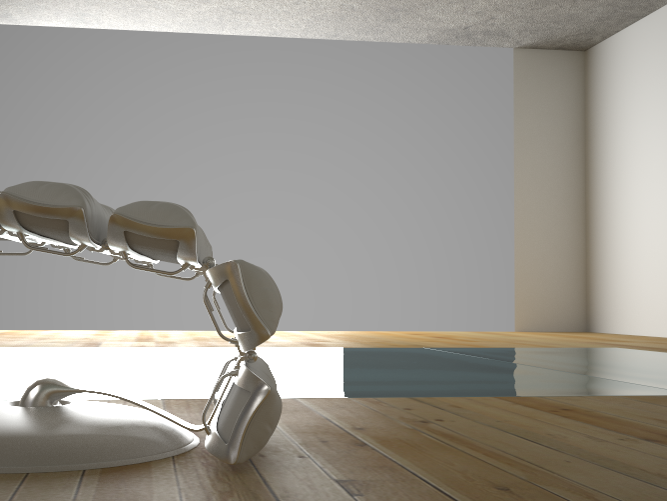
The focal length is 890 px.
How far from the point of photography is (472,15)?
273 inches

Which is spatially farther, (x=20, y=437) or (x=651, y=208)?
(x=651, y=208)

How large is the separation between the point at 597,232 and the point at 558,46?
1.63m

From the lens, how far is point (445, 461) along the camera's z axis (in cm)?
136

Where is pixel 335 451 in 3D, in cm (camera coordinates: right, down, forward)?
(0, 33, 143)

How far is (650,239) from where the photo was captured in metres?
6.91

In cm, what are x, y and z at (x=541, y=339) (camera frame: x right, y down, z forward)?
(140, 60, 608)

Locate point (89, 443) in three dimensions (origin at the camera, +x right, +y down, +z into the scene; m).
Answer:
(-0.36, 0.29, 1.28)

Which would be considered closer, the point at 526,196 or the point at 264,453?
the point at 264,453

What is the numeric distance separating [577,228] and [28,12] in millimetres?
4893

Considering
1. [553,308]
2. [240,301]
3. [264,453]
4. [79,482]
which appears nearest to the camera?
[79,482]

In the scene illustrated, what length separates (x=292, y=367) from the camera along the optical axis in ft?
10.6

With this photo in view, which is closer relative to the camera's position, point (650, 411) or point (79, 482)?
point (79, 482)

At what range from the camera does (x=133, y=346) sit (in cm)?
460

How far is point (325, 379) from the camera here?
276 centimetres

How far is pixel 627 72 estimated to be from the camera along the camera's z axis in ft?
23.9

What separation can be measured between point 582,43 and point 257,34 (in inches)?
109

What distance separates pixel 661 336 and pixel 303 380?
4.75 meters

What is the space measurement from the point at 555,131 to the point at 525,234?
94 cm

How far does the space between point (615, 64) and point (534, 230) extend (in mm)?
1498

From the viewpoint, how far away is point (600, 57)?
303 inches

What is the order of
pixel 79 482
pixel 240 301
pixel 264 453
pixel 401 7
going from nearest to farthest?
pixel 79 482
pixel 240 301
pixel 264 453
pixel 401 7

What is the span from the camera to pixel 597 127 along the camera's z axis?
25.3ft
